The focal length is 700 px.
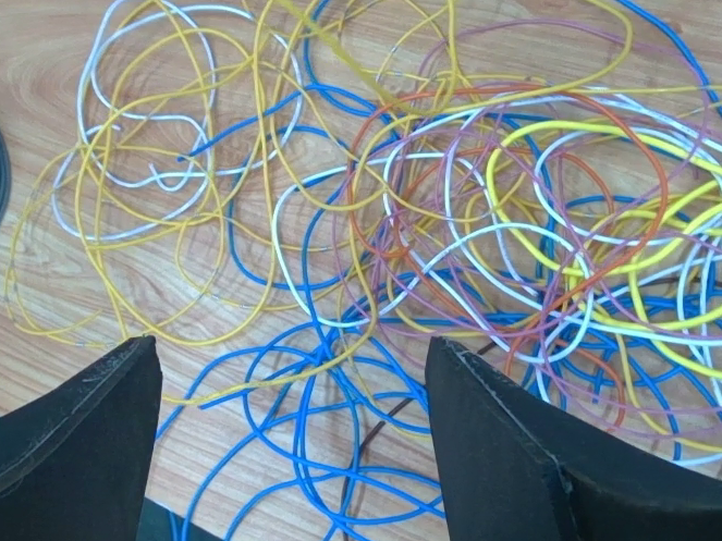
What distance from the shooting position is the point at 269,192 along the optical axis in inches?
12.29

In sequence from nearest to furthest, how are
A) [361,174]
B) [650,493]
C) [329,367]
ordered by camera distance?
[650,493]
[329,367]
[361,174]

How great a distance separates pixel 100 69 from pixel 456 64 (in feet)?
0.59

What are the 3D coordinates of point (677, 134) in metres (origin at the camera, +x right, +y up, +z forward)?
(0.113, 0.049, 0.264)

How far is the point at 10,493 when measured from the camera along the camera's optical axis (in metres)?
0.07

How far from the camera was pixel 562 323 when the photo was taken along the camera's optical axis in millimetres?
262

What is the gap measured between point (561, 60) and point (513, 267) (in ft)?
0.30

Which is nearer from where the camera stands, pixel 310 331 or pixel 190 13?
pixel 310 331

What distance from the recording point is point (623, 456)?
0.09 m

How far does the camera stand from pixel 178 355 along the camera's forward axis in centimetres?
31.1

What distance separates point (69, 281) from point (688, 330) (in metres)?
0.27

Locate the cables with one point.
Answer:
(493, 171)

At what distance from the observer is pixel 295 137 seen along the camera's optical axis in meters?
0.32

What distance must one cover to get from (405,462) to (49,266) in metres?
0.20

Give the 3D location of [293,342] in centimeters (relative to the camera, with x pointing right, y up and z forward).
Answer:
(-2.9, -3.1, 30.0)

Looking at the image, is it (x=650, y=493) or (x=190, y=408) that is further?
(x=190, y=408)

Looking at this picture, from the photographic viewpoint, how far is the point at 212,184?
1.048 ft

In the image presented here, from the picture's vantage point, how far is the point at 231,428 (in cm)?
30.0
